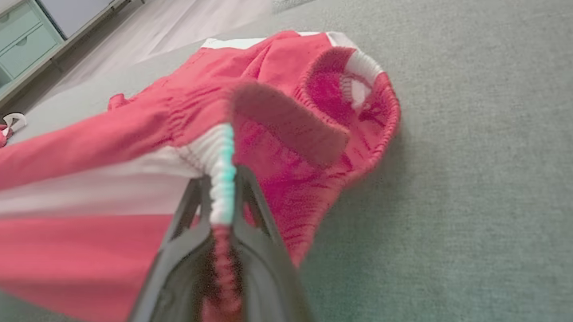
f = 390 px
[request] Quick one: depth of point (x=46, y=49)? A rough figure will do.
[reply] 83 in
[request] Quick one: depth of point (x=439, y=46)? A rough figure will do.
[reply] 10 in
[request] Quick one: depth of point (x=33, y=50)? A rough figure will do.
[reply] 80 in
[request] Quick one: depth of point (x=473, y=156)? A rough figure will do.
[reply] 8 in
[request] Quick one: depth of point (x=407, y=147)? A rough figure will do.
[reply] 8 in
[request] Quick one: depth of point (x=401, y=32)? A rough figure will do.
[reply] 12 in
